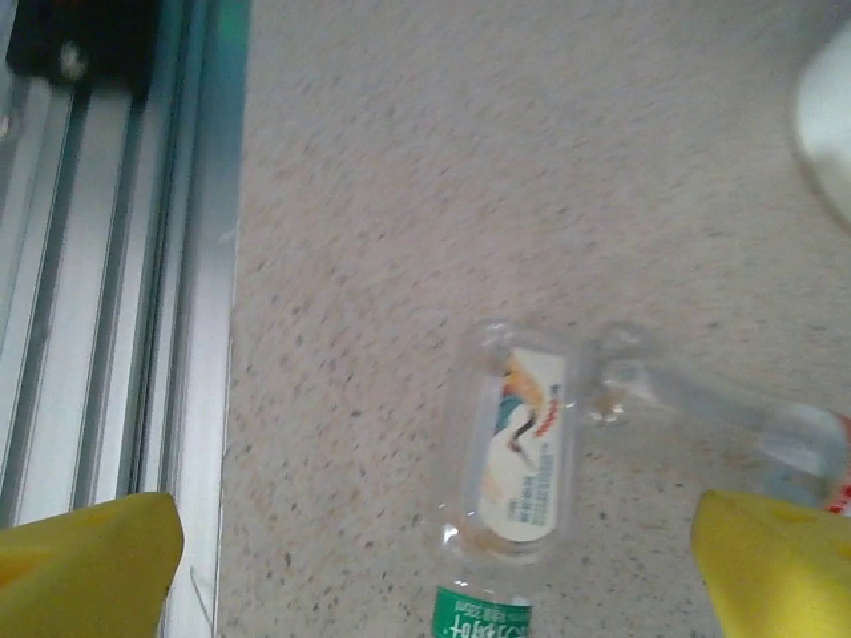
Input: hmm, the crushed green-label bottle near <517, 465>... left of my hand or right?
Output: Right.
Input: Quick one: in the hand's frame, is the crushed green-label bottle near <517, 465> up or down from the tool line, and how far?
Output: Down: 7.1 cm.
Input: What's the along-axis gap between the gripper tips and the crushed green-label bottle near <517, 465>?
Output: 9.4 cm.
